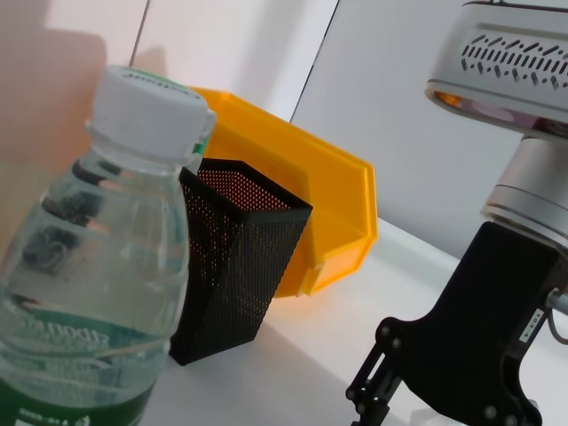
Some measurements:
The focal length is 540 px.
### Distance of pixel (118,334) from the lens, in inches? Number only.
6.4

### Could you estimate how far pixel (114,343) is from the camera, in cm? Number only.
16.3

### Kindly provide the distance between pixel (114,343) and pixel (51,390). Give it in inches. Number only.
0.8

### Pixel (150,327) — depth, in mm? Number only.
168

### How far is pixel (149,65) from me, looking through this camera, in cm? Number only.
53.3

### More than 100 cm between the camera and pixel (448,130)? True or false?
False.

